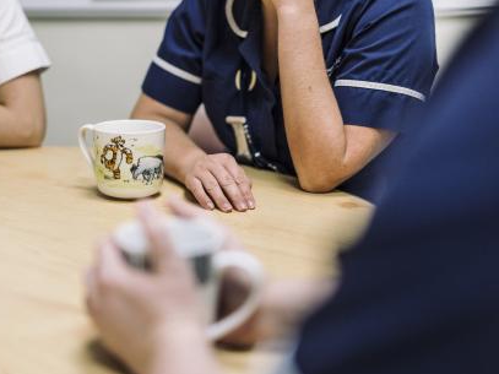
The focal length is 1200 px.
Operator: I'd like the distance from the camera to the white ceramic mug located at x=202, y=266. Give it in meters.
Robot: 0.990 meters or so.
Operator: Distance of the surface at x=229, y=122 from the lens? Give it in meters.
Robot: The surface at x=229, y=122 sits about 1.679 meters away.
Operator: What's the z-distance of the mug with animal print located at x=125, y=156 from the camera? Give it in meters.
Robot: 1.405 meters, roughly.
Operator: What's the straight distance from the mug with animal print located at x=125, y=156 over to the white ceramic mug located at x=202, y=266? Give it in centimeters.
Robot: approx 43.7 centimeters
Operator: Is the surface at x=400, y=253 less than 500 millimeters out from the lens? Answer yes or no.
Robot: No
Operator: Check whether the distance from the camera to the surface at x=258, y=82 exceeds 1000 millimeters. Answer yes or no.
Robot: Yes
